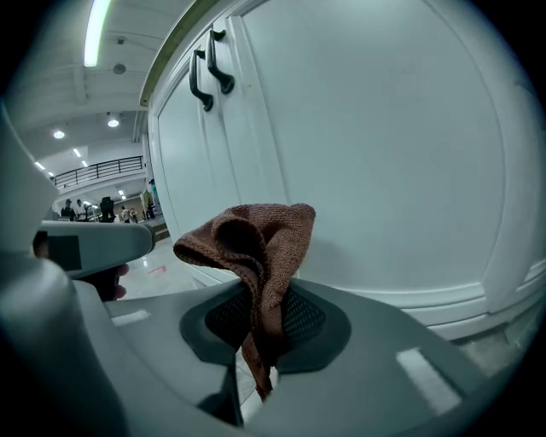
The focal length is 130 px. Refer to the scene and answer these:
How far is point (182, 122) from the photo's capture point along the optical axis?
0.16 metres

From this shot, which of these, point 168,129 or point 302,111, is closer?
point 302,111

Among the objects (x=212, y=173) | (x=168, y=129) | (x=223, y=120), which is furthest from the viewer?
(x=168, y=129)

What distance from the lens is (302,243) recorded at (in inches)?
3.32

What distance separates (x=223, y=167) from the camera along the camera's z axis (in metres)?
0.13

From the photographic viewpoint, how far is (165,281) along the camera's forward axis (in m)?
0.55

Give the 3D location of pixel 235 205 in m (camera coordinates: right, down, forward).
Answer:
(-0.040, -0.009, 0.135)

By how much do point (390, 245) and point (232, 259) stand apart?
0.13 m

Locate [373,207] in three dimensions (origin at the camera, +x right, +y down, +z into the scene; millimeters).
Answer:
(67, -4, 73)

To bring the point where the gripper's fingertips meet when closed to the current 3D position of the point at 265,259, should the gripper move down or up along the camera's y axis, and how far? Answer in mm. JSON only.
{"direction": "up", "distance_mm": 23}

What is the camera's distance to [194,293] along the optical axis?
6.2 cm

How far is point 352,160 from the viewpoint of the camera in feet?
0.23

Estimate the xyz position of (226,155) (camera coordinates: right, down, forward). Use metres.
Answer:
(-0.046, -0.059, 0.121)

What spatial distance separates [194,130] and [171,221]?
0.24 meters

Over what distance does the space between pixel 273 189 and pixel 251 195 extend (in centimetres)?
2.4

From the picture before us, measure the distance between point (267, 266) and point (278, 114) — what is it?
111mm

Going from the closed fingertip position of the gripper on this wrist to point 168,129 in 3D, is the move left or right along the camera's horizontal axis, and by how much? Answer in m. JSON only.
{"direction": "left", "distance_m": 0.200}

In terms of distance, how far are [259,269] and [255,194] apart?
6.5 centimetres

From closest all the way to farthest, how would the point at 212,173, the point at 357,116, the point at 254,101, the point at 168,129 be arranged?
the point at 357,116 → the point at 254,101 → the point at 212,173 → the point at 168,129

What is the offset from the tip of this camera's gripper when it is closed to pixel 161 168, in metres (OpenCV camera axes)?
(-0.249, -0.158, 0.130)

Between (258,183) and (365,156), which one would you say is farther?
(258,183)

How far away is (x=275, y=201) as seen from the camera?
0.11 m

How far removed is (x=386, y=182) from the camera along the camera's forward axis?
0.06 m

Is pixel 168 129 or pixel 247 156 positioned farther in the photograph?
pixel 168 129

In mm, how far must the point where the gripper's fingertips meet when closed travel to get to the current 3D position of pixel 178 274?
782

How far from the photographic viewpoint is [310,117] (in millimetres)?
75

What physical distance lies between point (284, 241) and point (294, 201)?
33 mm
